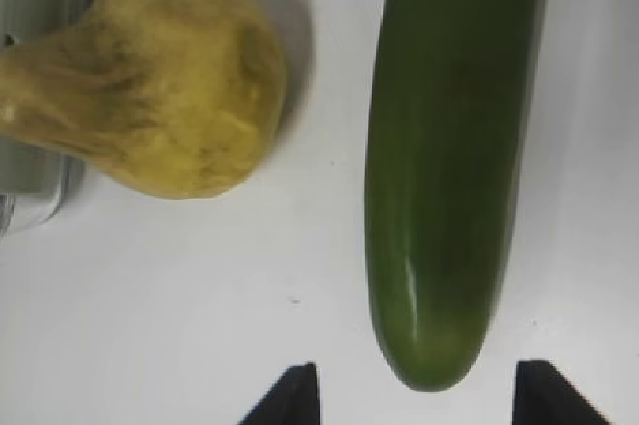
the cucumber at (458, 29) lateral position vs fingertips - 0.6 in to the right
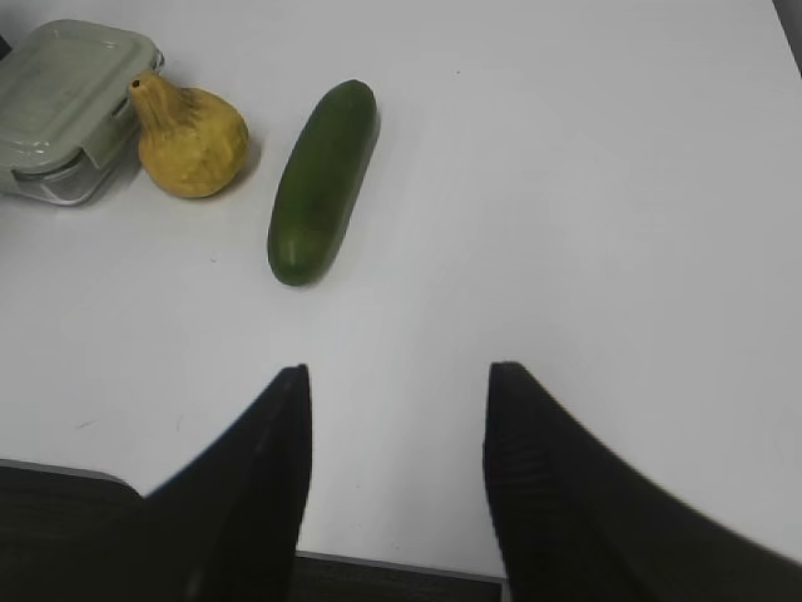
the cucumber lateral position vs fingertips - 1.7 in to the left
